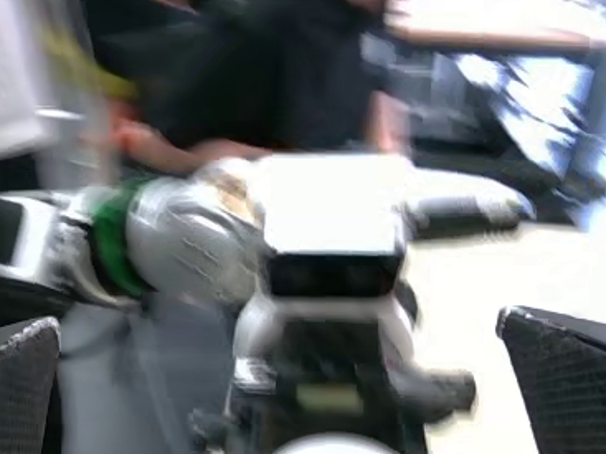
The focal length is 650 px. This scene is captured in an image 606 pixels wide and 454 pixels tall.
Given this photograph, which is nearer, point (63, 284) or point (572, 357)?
point (572, 357)

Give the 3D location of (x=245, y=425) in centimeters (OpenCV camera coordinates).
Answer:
(-1.7, 5.9, 19.1)

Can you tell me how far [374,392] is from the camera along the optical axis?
194mm

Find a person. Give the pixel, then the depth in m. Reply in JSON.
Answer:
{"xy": [319, 53], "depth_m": 0.948}

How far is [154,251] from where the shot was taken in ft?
1.054

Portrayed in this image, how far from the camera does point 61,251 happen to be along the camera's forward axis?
33.2 centimetres

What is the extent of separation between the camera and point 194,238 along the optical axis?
0.311 m

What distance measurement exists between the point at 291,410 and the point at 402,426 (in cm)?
3.2

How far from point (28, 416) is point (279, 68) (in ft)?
2.883

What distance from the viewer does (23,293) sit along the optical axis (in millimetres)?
334

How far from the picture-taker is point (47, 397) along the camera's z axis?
0.309 ft

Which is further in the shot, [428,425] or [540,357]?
[428,425]

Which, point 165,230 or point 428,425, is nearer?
point 428,425

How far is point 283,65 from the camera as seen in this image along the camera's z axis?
92.9cm

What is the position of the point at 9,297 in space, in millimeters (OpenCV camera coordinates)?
(-159, 38, 338)

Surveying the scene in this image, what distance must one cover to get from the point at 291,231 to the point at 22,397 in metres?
0.119

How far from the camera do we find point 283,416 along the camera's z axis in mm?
187
